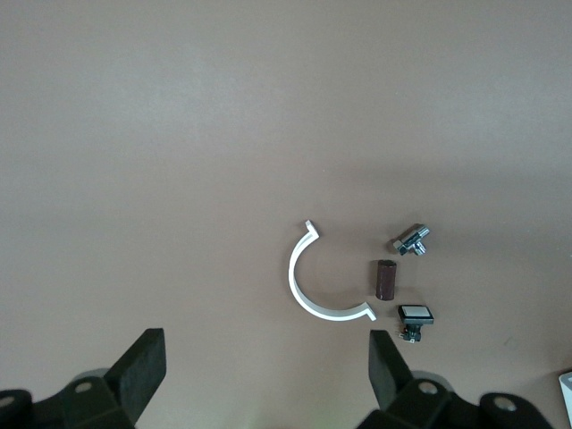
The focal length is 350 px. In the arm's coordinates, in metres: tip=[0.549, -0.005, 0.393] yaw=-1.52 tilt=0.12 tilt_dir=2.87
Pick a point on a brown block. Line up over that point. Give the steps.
Brown block: pixel (386, 279)
Where the gripper would land: (292, 206)
Error right in the picture ≈ 0.150 m
Error up in the picture ≈ -0.117 m
Picture right, in the arm's axes = (cos(yaw), sin(yaw)) = (cos(-1.52), sin(-1.52)) = (0.051, -0.999)
Picture up, in the arm's axes = (-sin(yaw), cos(yaw)) = (0.999, 0.051)
Move = error right * picture right + error up * picture up = 0.150 * (0.051, -0.999) + (-0.117) * (0.999, 0.051) = (-0.109, -0.156) m
Target = tip + move = (0.549, -0.005) + (-0.109, -0.156) = (0.440, -0.161) m
Length of the move = sqrt((-0.109)^2 + (-0.156)^2) = 0.190 m
Lined up before moving (within 0.02 m)? 0.190 >= 0.02, so no
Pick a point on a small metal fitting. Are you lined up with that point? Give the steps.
Small metal fitting: pixel (411, 241)
Where the gripper would land: (292, 206)
Error right in the picture ≈ 0.187 m
Error up in the picture ≈ -0.056 m
Picture right, in the arm's axes = (cos(yaw), sin(yaw)) = (cos(-1.52), sin(-1.52)) = (0.051, -0.999)
Picture up, in the arm's axes = (-sin(yaw), cos(yaw)) = (0.999, 0.051)
Move = error right * picture right + error up * picture up = 0.187 * (0.051, -0.999) + (-0.056) * (0.999, 0.051) = (-0.046, -0.190) m
Target = tip + move = (0.549, -0.005) + (-0.046, -0.190) = (0.503, -0.195) m
Length of the move = sqrt((-0.046)^2 + (-0.190)^2) = 0.195 m
Lined up (within 0.02 m)? 0.195 >= 0.02, so no
